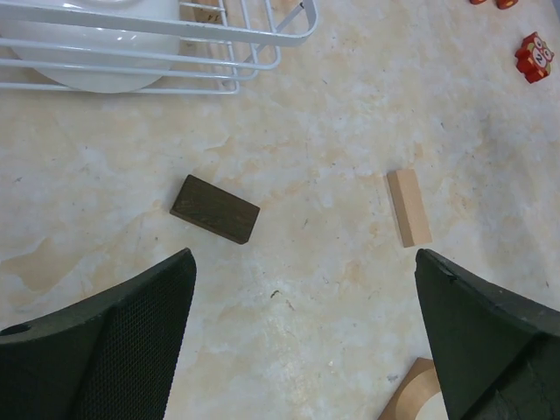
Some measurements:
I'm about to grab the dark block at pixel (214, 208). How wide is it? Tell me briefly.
Something like 3.1 centimeters.
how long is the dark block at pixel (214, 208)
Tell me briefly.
I make the dark block at pixel (214, 208) about 6.0 centimeters.
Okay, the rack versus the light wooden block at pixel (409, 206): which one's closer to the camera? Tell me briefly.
The rack, it seems.
